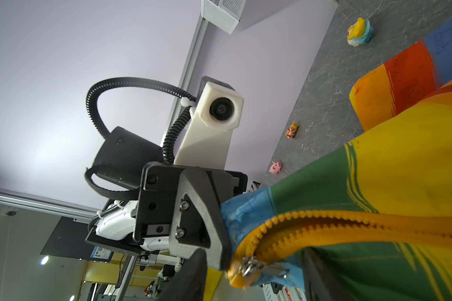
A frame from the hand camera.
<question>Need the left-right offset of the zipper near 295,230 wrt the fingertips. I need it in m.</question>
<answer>Right 0.02 meters.</answer>
